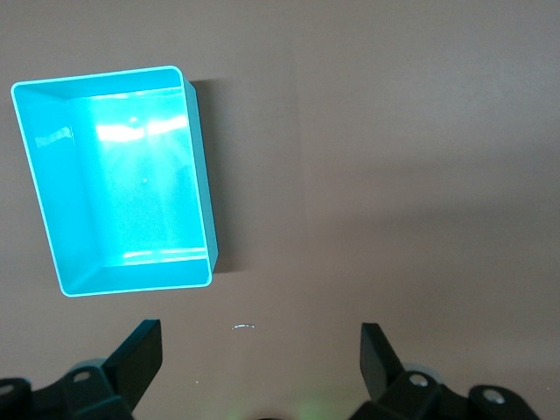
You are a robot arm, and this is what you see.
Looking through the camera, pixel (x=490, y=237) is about 0.608 metres away.
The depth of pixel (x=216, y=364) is 0.667 metres.
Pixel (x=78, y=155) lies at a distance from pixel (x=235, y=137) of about 0.277 metres.
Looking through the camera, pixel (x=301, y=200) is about 0.597 metres away.
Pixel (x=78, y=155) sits 0.584 metres from the camera.
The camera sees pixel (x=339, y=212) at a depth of 0.601 metres.
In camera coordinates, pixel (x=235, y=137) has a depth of 0.576 metres.
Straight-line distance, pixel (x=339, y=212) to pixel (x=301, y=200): 0.071 metres.
